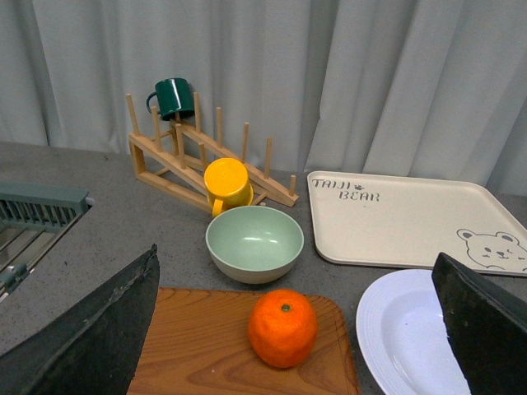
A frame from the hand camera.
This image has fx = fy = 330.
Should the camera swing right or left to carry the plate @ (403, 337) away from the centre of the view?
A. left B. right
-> A
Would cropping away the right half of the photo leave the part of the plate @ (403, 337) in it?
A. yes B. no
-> B
